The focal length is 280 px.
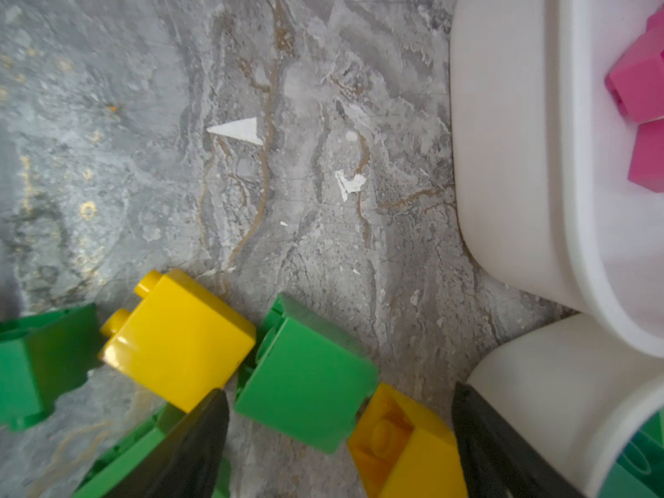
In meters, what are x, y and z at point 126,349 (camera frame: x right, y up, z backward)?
(-0.067, -0.031, -0.092)

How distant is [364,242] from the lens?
12.6 cm

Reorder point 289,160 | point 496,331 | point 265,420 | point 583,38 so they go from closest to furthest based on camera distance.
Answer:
point 583,38
point 265,420
point 289,160
point 496,331

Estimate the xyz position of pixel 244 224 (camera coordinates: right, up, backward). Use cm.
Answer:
(-3.5, 0.9, -11.2)

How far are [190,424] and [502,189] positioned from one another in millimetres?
119

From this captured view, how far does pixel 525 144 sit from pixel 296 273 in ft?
0.302

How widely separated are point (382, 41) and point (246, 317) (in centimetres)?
12.6

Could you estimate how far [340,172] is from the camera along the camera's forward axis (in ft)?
0.395

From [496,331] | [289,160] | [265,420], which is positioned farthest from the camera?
[496,331]

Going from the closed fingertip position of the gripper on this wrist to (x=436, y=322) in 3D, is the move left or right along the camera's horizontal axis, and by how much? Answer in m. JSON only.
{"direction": "right", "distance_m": 0.052}

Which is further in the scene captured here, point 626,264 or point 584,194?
point 626,264

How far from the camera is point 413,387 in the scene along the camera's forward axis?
139mm

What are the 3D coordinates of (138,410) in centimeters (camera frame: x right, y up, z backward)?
(-7.4, -5.8, -10.9)

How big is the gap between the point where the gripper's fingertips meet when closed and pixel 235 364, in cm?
3.7

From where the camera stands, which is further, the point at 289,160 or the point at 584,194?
the point at 289,160

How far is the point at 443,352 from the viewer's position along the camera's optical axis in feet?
0.466

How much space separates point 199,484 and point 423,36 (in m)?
0.178

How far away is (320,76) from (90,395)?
146mm

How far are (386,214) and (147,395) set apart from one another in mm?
119

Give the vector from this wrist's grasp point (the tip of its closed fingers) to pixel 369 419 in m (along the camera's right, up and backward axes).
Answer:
(0.017, -0.024, -0.033)

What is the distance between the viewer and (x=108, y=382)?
4.16 inches

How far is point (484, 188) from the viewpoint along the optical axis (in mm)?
105

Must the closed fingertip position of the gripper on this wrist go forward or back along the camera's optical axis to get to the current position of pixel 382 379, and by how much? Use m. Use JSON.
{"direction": "forward", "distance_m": 0.040}

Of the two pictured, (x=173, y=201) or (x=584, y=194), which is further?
(x=173, y=201)

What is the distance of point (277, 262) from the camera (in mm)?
117

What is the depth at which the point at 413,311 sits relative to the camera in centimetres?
13.6

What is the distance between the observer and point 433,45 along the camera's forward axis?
0.413 ft
